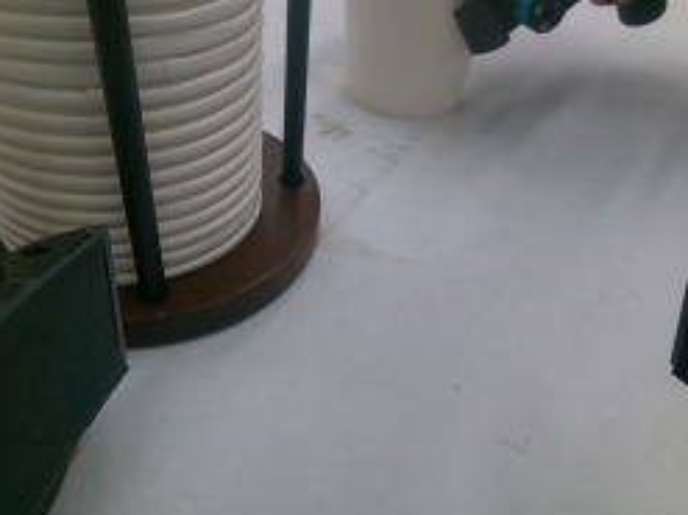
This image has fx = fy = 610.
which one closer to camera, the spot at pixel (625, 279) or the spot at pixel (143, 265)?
the spot at pixel (143, 265)

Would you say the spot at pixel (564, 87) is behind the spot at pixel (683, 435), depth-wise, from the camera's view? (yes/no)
yes

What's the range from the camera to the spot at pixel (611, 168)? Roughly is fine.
10 inches

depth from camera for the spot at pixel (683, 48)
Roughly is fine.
15 inches

